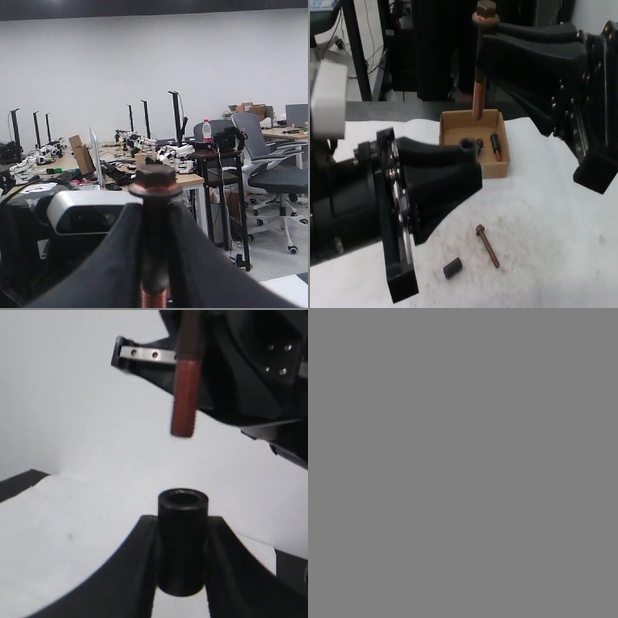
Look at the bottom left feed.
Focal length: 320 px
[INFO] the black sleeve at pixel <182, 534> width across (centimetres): 1.5
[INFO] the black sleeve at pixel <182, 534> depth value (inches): 3.9
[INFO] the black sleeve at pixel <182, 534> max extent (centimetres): 3.5
